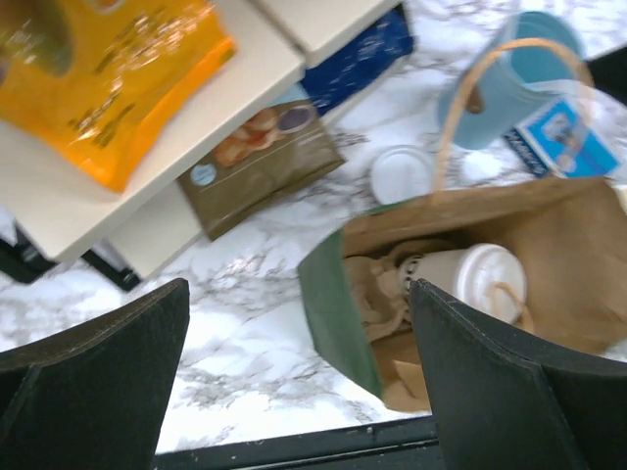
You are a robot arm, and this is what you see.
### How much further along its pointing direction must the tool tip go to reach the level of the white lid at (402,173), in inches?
Ignoring sideways offset, the white lid at (402,173) is ahead of the fingertips along the approach axis by 12.7 inches.

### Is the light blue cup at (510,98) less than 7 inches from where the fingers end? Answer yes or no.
no

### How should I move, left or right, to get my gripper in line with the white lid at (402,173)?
To bring the tool in line with the white lid at (402,173), nudge it right.

